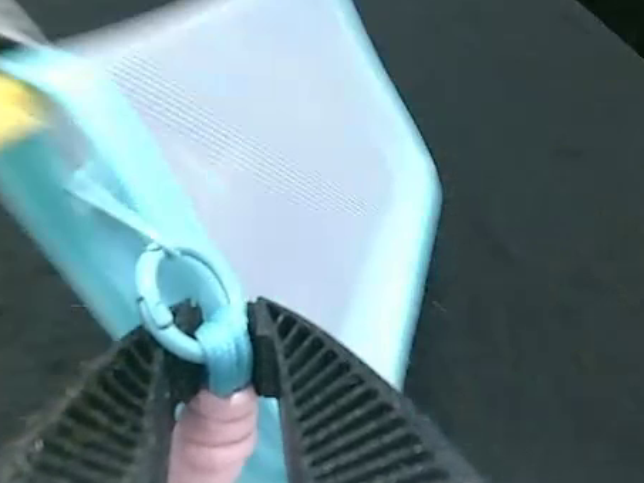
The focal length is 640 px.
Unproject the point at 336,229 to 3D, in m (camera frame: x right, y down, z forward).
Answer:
(0.005, -0.005, 0.243)

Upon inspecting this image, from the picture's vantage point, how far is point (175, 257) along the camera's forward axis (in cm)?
13.1

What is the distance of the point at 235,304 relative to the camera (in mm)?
132

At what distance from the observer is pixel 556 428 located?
0.271 meters

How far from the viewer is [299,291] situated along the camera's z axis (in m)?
0.219

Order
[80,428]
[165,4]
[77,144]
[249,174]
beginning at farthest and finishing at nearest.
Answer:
[165,4]
[249,174]
[77,144]
[80,428]

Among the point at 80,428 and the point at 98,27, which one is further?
the point at 98,27

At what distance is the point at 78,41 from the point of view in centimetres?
28.1

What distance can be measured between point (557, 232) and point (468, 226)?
1.92 inches

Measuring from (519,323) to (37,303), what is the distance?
20.0cm

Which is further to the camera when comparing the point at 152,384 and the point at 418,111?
the point at 418,111

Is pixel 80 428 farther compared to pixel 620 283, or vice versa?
pixel 620 283

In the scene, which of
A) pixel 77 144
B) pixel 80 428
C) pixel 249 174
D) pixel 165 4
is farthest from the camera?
pixel 165 4

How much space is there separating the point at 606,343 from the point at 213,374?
0.752ft

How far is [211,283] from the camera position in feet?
0.434

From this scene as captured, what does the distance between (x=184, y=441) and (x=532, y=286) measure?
21.0 centimetres

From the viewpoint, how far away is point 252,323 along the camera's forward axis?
0.131m

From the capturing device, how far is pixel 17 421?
20.9 cm

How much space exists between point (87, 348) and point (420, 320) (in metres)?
0.134

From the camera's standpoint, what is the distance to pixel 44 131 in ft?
0.454

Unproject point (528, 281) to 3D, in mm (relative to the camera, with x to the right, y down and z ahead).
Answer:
(94, 19, 300)

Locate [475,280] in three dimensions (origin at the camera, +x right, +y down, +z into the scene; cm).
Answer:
(6.9, 1.8, 29.2)

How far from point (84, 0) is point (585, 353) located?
0.279 meters
